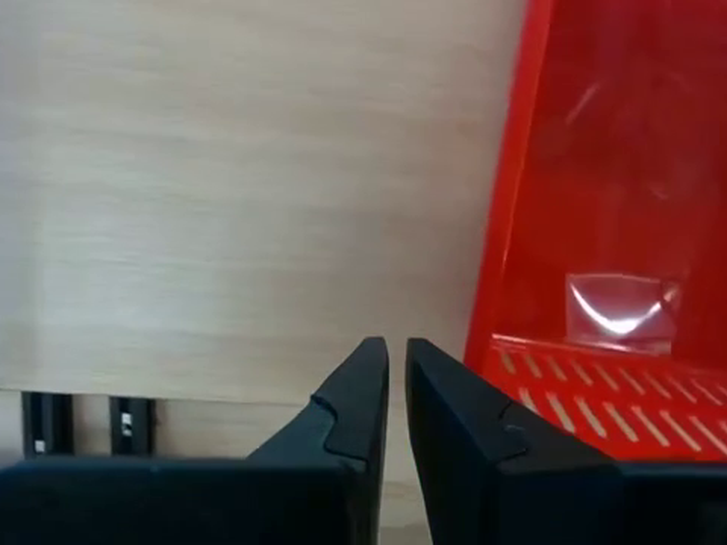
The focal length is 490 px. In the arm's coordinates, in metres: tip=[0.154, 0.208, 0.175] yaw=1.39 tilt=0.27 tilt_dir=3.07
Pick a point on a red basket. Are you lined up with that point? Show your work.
Red basket: pixel (711, 76)
Where the gripper would land: (397, 327)
Error right in the picture ≈ 0.103 m
Error up in the picture ≈ 0.080 m
Picture right, in the arm's axes = (cos(yaw), sin(yaw)) = (cos(1.39), sin(1.39)) = (0.180, 0.984)
Picture up, in the arm's axes = (-sin(yaw), cos(yaw)) = (-0.984, 0.180)
Move = error right * picture right + error up * picture up = 0.103 * (0.180, 0.984) + 0.080 * (-0.984, 0.180) = (-0.060, 0.116) m
New position = tip + move = (0.154, 0.208) + (-0.060, 0.116) = (0.094, 0.324) m
Length of the move = sqrt((-0.060)^2 + 0.116^2) = 0.131 m
Lined up (within 0.02 m)? 0.131 >= 0.02, so no
